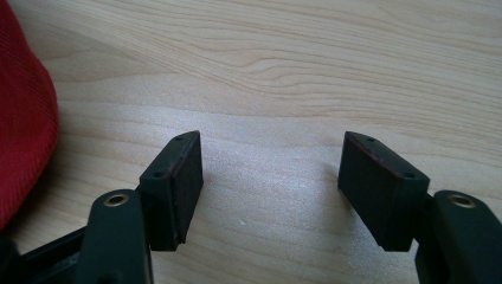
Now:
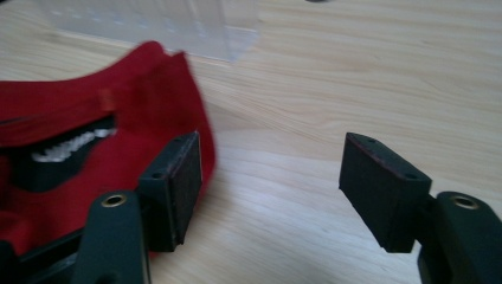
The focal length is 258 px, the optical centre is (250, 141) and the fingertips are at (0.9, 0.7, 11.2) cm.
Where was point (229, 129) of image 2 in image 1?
[114, 76]
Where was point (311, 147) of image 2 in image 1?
[234, 98]
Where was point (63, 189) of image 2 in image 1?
out of view
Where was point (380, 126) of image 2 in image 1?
[325, 66]
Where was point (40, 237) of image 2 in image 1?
out of view
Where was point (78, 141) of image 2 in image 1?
out of view
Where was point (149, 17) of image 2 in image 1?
out of view
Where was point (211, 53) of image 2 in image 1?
out of view
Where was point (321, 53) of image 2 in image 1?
out of view
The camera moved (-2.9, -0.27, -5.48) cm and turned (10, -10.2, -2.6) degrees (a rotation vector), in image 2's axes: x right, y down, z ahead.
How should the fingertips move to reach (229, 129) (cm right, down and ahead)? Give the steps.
In image 1: (114, 76)
Lens distortion: small
Corrected for the turn = (114, 76) rotated by (-10, 10.2, 2.6) degrees = (173, 121)
Parallax in x = 173 - 229 = -56 px
Pixels from centre = 173 - 250 = -77 px
Depth = (focal length * move right - pixels from centre * move ahead) / parallax = (258 * (-2.9) - (-77) * (-5.48)) / (-56) = (-748.2 - 421.96) / (-56) = -1170.16 / (-56) = 20.9 cm
Right of the camera = (x - centre x) * depth / focal length = (229 - 250) * 20.9 / 258 = -1.7 cm
Down from the camera = (y - centre y) * depth / focal length = (129 - 141) * 20.9 / 258 = -1.0 cm
Offset = (right, down, depth) - fingertips = (-1.7, -1.0, 20.9) - (0.9, 0.7, 11.2) = (-2.6, -1.7, 9.7) cm
Would closing now pinch that exact spot? no
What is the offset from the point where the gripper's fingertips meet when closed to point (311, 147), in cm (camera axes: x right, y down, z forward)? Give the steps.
In image 1: (234, 98)
Lens distortion: small
Corrected for the turn = (234, 98) rotated by (-10, 10.2, 2.6) degrees = (281, 144)
Parallax in x = 281 - 311 = -30 px
Pixels from centre = 281 - 250 = 31 px
Depth = (focal length * move right - pixels from centre * move ahead) / parallax = (258 * (-2.9) - 31 * (-5.48)) / (-30) = (-748.2 - (-169.88)) / (-30) = -578.32 / (-30) = 19.3 cm
Right of the camera = (x - centre x) * depth / focal length = (311 - 250) * 19.3 / 258 = 4.6 cm
Down from the camera = (y - centre y) * depth / focal length = (147 - 141) * 19.3 / 258 = 0.4 cm
Offset = (right, down, depth) - fingertips = (4.6, 0.4, 19.3) - (0.9, 0.7, 11.2) = (3.7, -0.3, 8.1) cm
Would closing now pinch that exact spot? no
